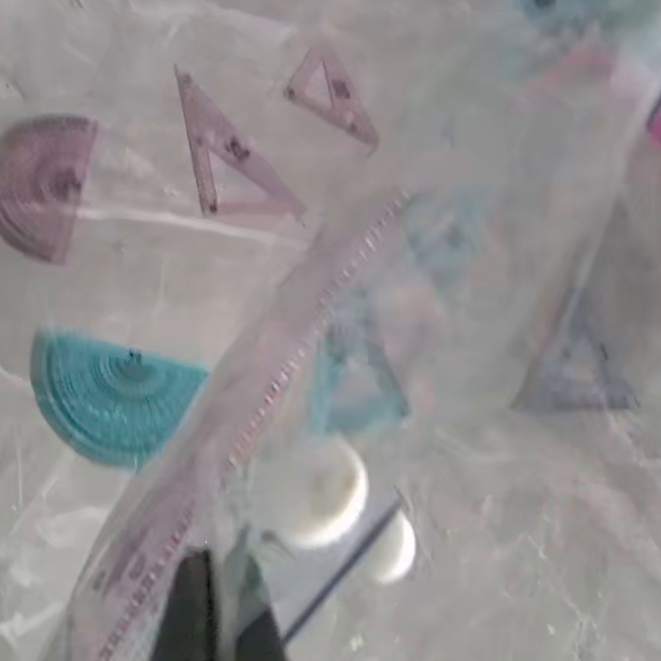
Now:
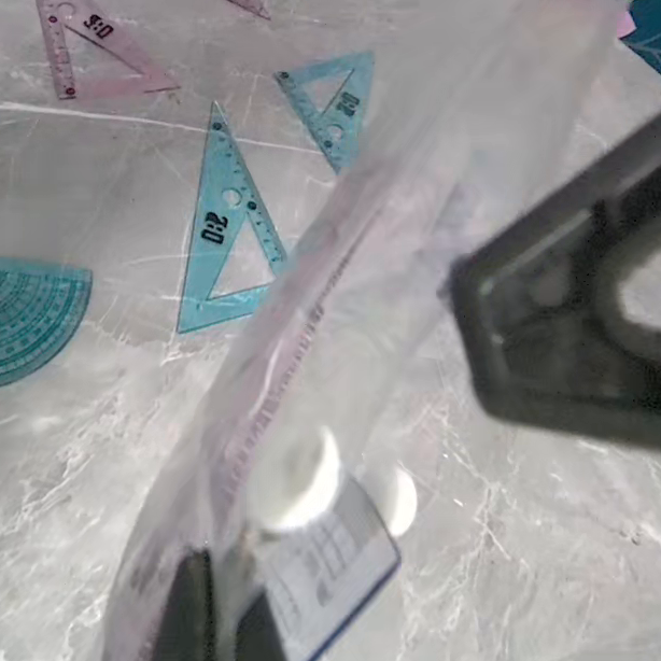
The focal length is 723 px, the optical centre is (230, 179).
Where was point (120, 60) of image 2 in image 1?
[255, 182]
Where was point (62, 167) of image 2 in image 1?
[205, 275]
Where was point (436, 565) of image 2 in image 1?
out of view
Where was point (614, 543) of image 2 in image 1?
out of view
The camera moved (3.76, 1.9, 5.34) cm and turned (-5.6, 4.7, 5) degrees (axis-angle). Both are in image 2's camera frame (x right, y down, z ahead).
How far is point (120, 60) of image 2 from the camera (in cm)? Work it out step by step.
Same point in image 1: (255, 182)
Lens distortion: small, but non-square pixels can throw off triangulation
Depth by eye ≈ 40.6 cm
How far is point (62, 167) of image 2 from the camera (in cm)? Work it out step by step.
Same point in image 1: (205, 275)
Lens distortion: small
Corrected for the turn = (205, 275) rotated by (5.6, -4.7, -5) degrees = (151, 209)
Shift in x = 151 - 62 = 89 px
Pixels from centre = 151 - 230 = -79 px
Depth = (focal length × move right - pixels from centre × move ahead) / shift = (723 × 3.76 - (-79) × 5.34) / 89 = (2718.48 - (-421.86)) / 89 = 3140.34 / 89 = 35.3 cm
